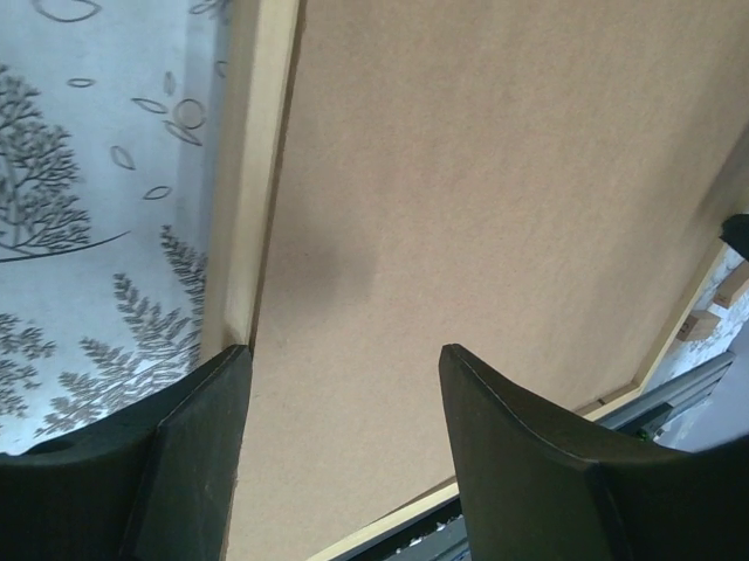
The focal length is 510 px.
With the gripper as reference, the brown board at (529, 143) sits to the right.
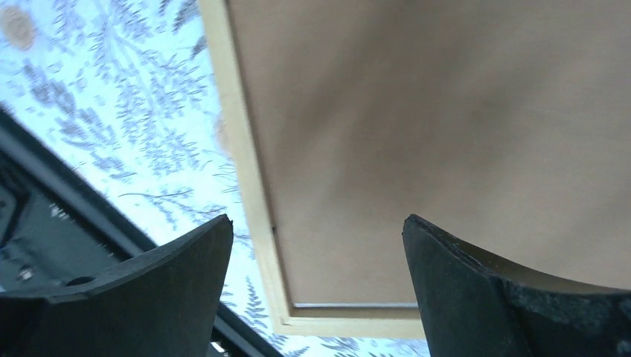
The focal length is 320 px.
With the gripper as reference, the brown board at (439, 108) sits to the right.
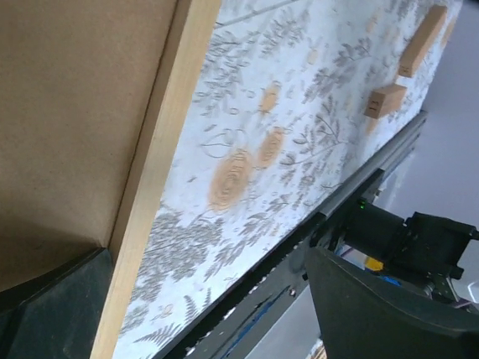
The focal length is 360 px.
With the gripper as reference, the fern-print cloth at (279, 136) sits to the right.
